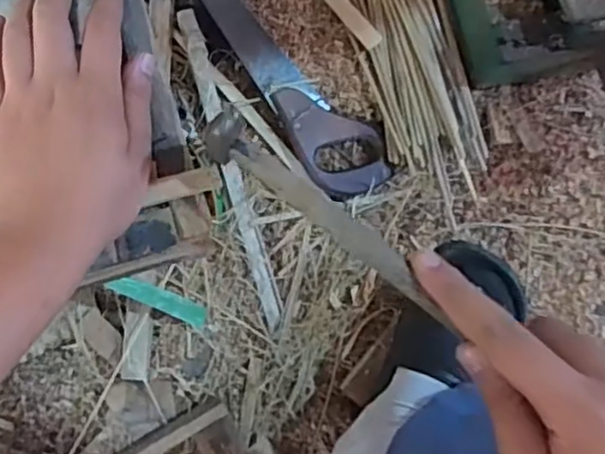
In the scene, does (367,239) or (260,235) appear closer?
(367,239)

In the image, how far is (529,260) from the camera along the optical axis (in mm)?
830

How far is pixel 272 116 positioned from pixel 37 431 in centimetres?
43.9

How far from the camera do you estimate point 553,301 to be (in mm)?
844

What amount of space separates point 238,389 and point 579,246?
430mm

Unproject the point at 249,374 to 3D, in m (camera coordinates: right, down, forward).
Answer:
(-0.065, 0.162, 0.766)

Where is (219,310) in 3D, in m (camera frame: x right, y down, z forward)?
(-0.098, 0.092, 0.754)

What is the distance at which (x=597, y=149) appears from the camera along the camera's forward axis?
2.763 feet

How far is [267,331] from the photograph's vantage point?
30.56 inches

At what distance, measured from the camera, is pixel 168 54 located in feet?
2.447

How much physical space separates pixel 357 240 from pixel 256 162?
65 millimetres

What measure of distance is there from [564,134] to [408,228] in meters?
0.212

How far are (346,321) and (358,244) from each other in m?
0.446

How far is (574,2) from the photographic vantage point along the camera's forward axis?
672 millimetres

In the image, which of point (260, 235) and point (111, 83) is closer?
point (111, 83)

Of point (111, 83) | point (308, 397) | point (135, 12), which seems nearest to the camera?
point (111, 83)

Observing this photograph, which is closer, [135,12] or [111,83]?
[111,83]

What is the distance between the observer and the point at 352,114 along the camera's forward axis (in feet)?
2.578

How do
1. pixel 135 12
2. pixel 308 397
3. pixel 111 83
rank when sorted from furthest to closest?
1. pixel 308 397
2. pixel 135 12
3. pixel 111 83

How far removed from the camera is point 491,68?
0.747 m

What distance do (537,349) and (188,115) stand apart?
516 mm

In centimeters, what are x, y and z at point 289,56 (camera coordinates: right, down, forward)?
(-1.8, -20.7, 77.5)

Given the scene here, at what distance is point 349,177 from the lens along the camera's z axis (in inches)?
30.04
